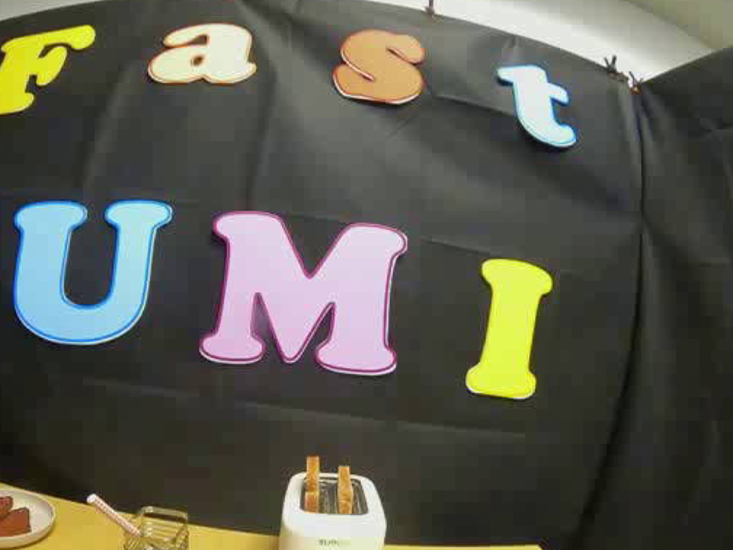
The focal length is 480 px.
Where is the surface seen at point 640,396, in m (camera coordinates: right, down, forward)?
(0.626, 0.264, 0.912)

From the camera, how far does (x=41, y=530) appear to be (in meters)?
0.475

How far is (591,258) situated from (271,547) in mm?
918

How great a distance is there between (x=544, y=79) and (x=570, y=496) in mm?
1153

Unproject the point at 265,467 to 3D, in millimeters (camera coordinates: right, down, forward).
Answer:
(-172, 381, 750)

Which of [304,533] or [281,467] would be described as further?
[281,467]

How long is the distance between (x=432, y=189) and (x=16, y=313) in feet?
2.828

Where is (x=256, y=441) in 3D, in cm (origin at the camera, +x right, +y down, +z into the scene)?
(-18.8, 32.7, 75.8)

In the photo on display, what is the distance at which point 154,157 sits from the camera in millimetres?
862

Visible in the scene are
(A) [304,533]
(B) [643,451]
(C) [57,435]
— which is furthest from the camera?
(B) [643,451]

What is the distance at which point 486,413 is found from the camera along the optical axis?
2.797 ft

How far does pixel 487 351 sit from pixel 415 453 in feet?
0.854

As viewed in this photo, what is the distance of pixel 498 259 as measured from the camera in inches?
36.78

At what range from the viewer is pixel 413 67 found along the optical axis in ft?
3.367

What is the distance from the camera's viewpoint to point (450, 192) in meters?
0.950

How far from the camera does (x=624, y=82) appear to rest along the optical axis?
118.1cm

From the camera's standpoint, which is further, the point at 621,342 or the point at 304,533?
the point at 621,342

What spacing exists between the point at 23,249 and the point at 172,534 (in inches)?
27.16

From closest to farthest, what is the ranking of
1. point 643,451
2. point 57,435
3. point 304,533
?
point 304,533 < point 57,435 < point 643,451

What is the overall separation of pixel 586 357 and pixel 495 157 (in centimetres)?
51.6

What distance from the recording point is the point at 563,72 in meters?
1.131

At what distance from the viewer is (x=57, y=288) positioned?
2.508 ft

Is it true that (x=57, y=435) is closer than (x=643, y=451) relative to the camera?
Yes
